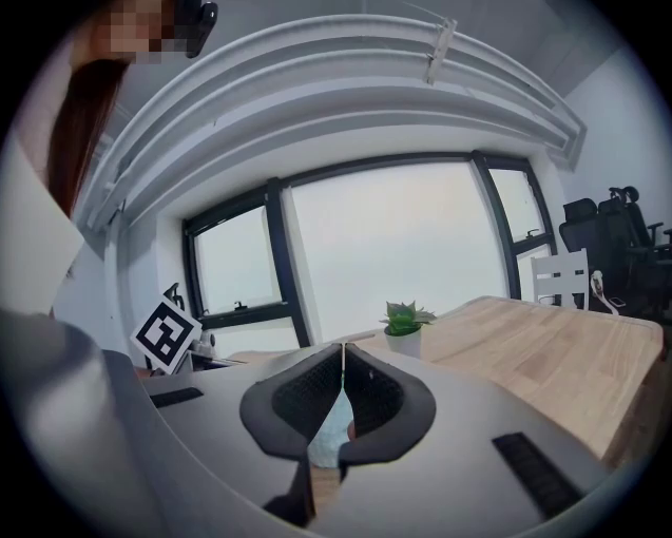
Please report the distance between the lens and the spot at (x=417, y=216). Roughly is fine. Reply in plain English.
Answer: Approximately 101 centimetres.
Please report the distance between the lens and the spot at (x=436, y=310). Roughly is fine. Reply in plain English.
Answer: Approximately 98 centimetres.
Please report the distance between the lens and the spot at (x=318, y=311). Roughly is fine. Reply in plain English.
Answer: Approximately 105 centimetres.
